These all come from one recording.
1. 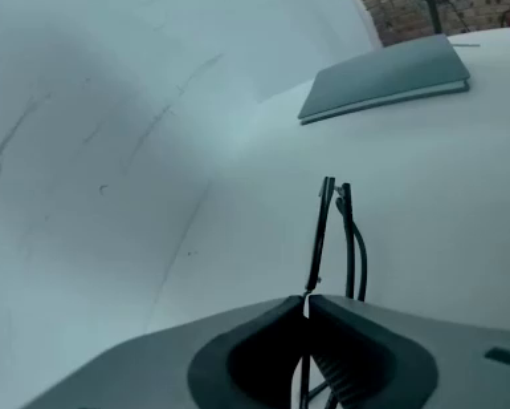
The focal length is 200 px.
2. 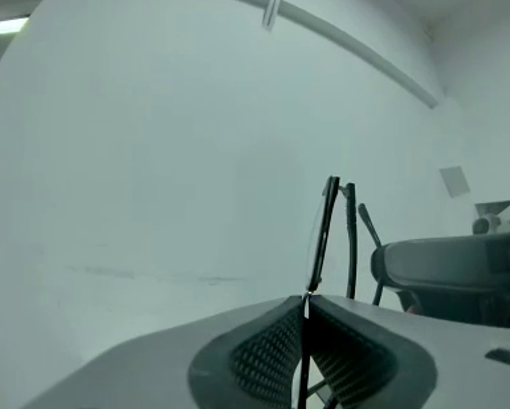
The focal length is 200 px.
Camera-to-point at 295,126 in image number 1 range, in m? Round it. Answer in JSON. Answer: {"estimate_m": 0.29}
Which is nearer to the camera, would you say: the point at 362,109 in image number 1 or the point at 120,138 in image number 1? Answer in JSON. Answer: {"estimate": "point at 362,109 in image number 1"}
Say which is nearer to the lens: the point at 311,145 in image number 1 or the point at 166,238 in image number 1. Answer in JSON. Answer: {"estimate": "point at 311,145 in image number 1"}
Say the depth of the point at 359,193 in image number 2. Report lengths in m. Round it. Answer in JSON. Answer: {"estimate_m": 0.72}
